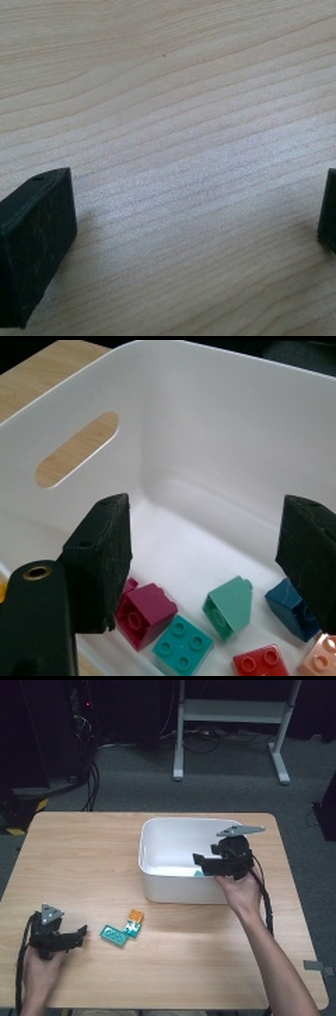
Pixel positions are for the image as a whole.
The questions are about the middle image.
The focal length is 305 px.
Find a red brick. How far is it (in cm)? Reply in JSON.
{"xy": [262, 662], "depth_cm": 19.8}
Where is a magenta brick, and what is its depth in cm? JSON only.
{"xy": [146, 612], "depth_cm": 21.9}
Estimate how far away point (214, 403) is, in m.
0.235
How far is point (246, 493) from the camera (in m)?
0.283
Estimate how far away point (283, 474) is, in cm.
24.0
